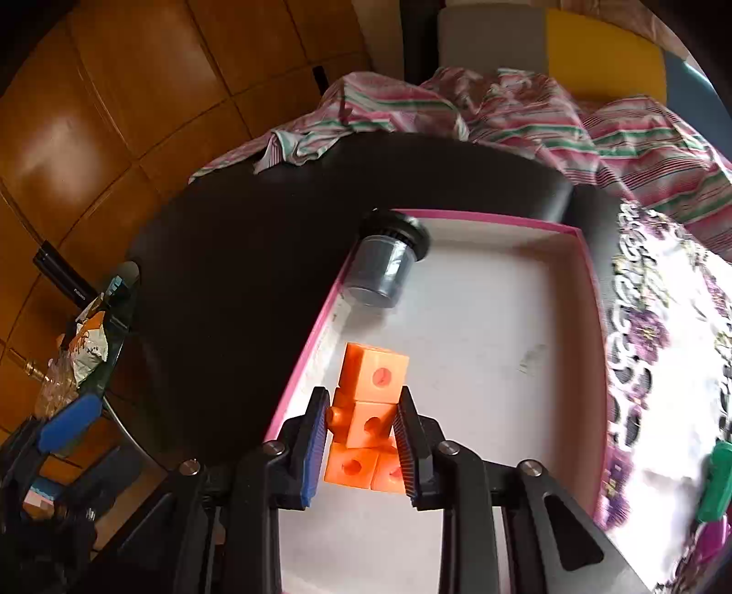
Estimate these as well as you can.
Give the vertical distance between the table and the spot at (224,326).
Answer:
~0 centimeters
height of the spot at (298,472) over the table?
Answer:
~11 centimeters
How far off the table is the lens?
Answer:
~18 centimeters
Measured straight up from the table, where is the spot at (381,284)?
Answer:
~4 centimeters
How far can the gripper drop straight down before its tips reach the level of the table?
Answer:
~6 centimeters
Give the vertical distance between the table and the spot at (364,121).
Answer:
~3 centimeters
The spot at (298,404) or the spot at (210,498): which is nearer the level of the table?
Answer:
The spot at (298,404)
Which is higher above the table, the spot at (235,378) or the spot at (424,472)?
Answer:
The spot at (424,472)
